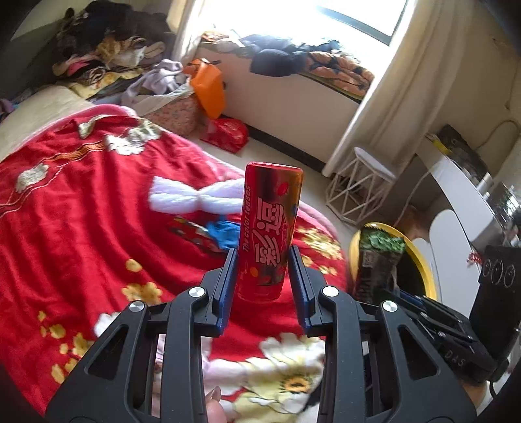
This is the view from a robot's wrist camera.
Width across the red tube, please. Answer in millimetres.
~31 mm
